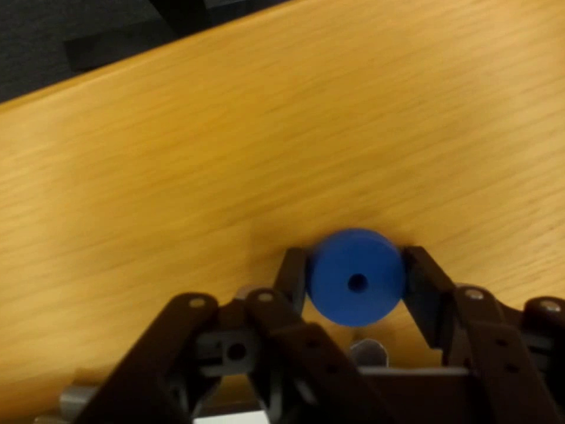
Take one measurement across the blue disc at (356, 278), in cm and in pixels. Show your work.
Physical size ~ 3.7 cm
Endpoints: (356, 228), (356, 327)
Size in the image = 327 - 228 = 99 px
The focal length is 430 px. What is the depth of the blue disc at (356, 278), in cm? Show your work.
Distance from the camera = focal length * physical size / size in the image = 430 * 3.7 / 99 = 16.1 cm
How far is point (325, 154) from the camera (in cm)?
16.1
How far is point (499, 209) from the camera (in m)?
0.170
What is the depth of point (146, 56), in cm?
14.8
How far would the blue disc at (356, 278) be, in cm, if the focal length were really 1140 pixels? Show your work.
Distance from the camera = focal length * physical size / size in the image = 1140 * 3.7 / 99 = 42.6 cm
